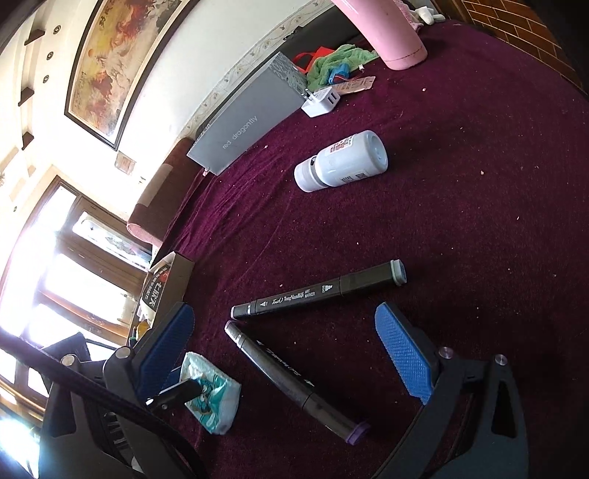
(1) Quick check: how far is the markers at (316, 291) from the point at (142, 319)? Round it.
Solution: 0.37 meters
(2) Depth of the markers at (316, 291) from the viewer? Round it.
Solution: 0.13 meters
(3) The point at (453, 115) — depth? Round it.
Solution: 0.12 meters
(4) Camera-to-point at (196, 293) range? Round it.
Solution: 0.29 meters
